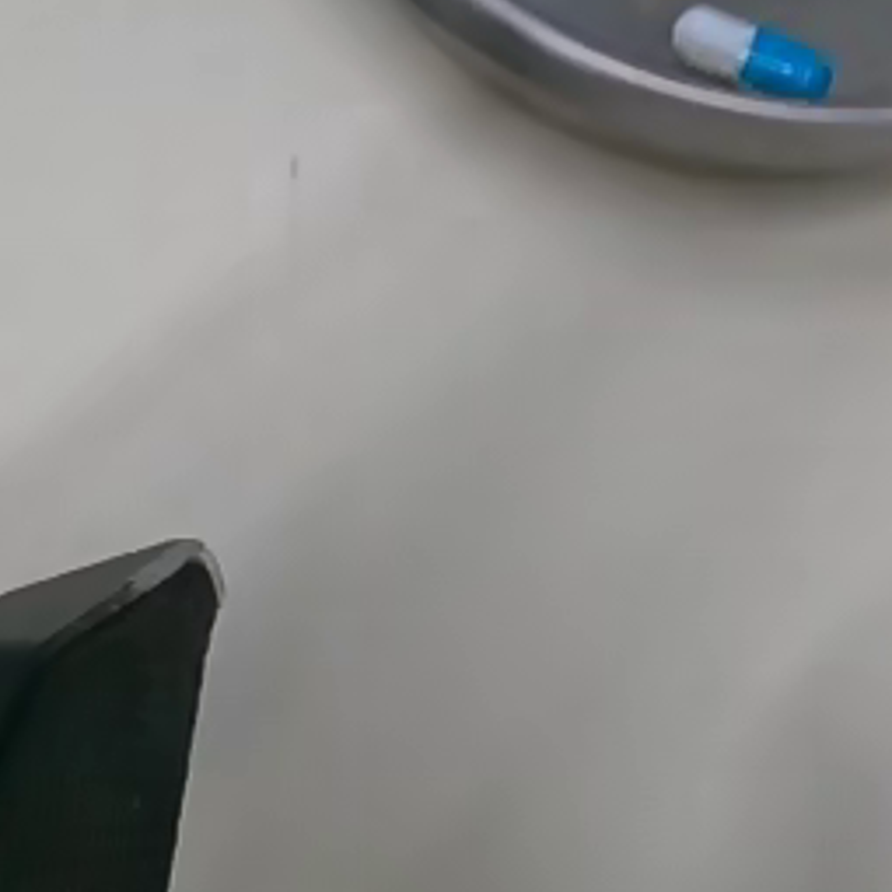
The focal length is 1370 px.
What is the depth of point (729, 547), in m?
0.159
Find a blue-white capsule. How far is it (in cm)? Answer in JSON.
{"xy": [718, 43], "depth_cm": 16.7}
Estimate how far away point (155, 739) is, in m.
0.088
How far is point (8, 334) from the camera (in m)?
0.154
